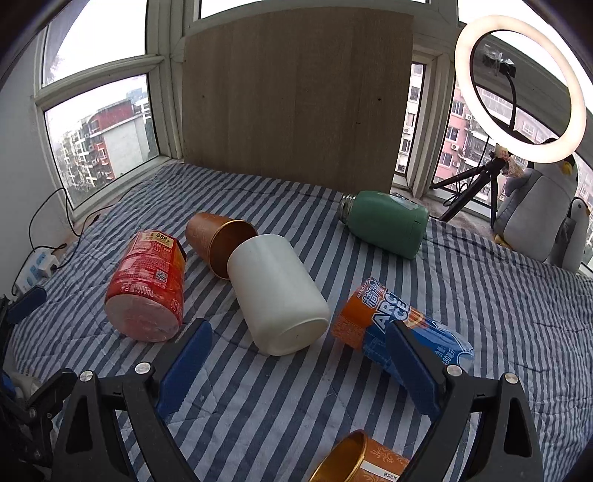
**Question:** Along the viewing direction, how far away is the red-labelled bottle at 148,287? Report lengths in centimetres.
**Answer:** Around 16.5 cm.

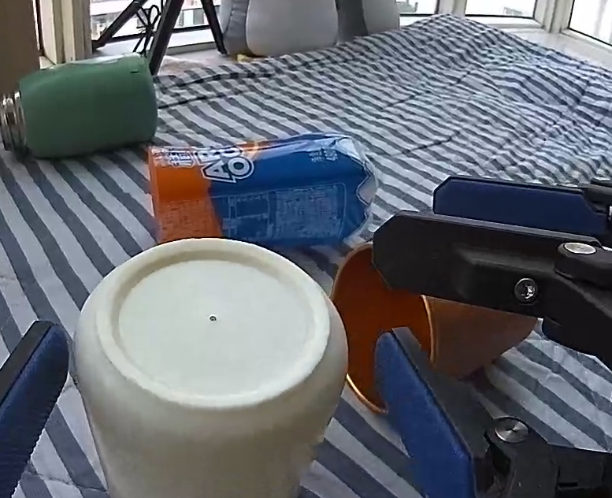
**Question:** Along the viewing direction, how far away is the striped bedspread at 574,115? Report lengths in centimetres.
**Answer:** Around 57.5 cm.

